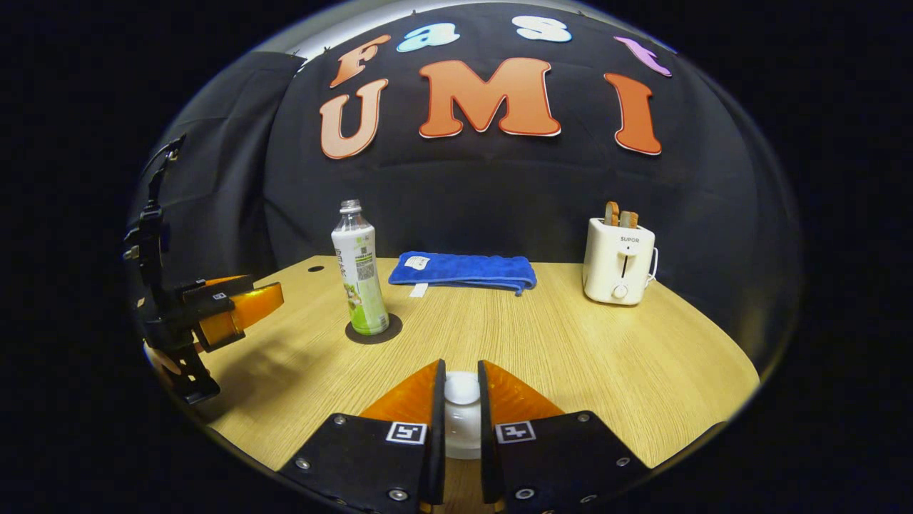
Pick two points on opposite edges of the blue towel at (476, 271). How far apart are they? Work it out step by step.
True span: about 36.6 cm
Edges: (397, 264), (535, 277)
Span in the image = sqrt((535 - 397)^2 + (277 - 264)^2) = 139 px
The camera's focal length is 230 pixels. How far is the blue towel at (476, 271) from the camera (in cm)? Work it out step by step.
Depth = focal length * true span / span in the image = 230 * 36.6 / 139 = 60.6 cm
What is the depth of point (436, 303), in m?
0.452
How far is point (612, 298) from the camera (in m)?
0.374
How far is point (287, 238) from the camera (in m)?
0.678
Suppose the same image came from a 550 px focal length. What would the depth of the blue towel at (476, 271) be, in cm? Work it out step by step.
Depth = focal length * true span / span in the image = 550 * 36.6 / 139 = 144.8 cm
